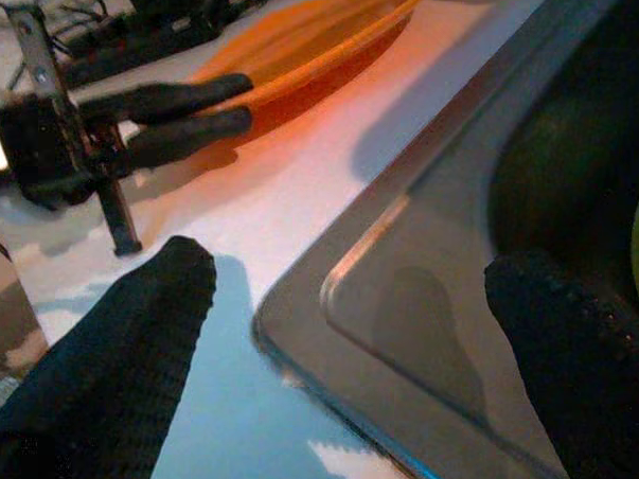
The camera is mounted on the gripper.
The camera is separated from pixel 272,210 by 0.231 m.
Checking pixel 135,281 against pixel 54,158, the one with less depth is pixel 135,281.
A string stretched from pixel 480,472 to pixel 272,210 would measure 0.157 m.
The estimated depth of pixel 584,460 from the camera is 0.069 m.
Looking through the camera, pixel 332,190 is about 0.220 m away.
